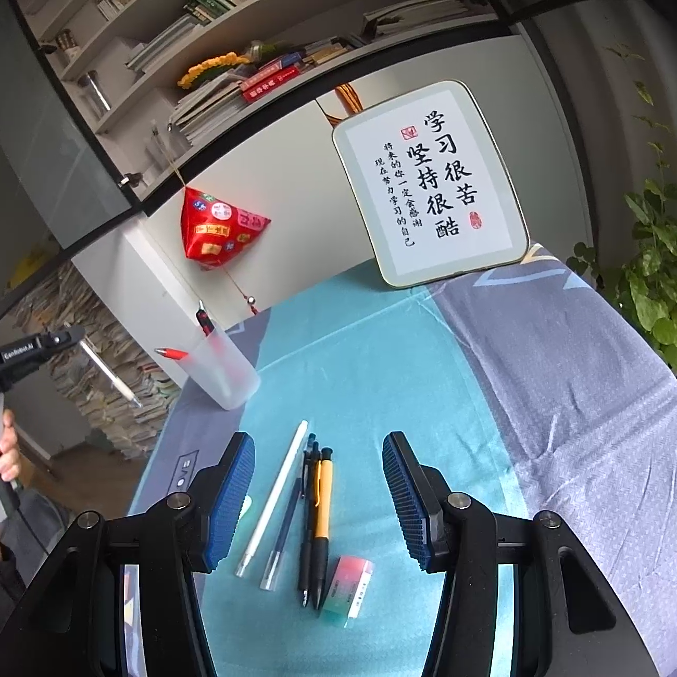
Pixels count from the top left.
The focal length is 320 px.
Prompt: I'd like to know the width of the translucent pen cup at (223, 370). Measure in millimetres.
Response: 65mm.

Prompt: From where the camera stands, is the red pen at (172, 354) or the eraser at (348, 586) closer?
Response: The eraser.

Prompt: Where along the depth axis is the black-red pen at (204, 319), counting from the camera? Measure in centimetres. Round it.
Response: 34cm.

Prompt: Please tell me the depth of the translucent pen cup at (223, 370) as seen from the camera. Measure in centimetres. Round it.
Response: 36cm.

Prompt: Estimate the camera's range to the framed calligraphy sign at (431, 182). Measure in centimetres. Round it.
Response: 32cm.

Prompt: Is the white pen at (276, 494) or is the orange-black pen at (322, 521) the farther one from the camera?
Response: The white pen.

